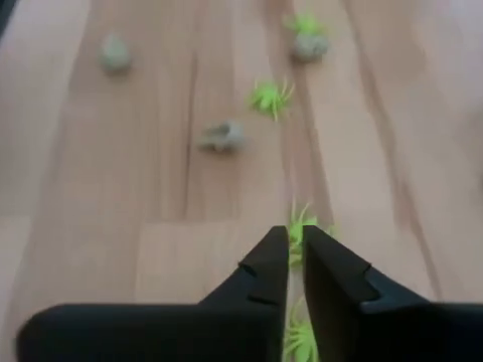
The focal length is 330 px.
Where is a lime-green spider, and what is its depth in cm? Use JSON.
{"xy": [270, 97], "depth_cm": 19.5}
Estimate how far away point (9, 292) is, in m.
0.131
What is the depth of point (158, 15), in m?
0.221
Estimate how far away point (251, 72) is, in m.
0.207
